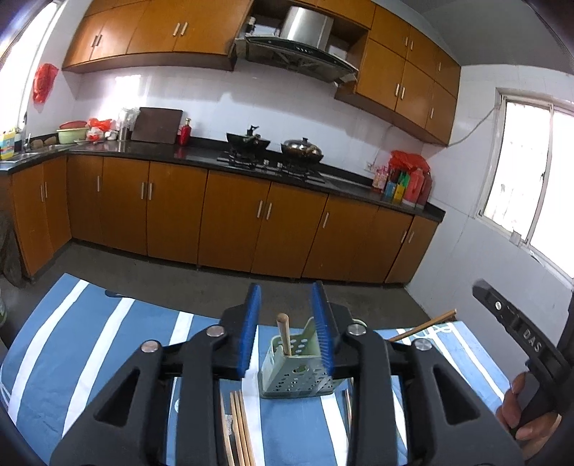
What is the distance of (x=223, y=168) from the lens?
1192mm

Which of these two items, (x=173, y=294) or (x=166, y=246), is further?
(x=166, y=246)

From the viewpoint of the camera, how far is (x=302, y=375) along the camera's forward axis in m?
0.246

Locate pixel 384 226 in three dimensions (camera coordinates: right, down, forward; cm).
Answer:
(74.8, -4.6, 156.9)

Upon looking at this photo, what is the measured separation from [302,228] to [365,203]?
47.7 cm

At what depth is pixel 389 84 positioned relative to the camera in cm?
128.6

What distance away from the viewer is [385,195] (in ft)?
6.086

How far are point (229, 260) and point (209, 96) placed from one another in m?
1.289

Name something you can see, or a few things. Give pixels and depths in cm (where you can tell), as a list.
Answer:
- lidded pot (303,148): 141.9 cm
- pale green perforated plastic holder (297,373): 24.0 cm
- steel extractor hood (305,34)
- sink (32,153)
- chopping board (155,125): 139.3 cm
- wok (248,142): 128.9 cm

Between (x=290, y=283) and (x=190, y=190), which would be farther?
(x=290, y=283)

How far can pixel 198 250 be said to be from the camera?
4.559 feet

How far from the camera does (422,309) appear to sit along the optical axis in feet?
5.545

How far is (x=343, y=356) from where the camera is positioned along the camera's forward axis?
68 mm

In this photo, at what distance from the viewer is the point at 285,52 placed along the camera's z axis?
42.84 inches

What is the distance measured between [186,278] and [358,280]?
4.405 ft

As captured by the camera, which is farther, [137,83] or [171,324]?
[137,83]

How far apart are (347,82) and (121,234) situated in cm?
202.0

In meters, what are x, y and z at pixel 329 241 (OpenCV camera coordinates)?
(0.303, 0.060, 1.537)
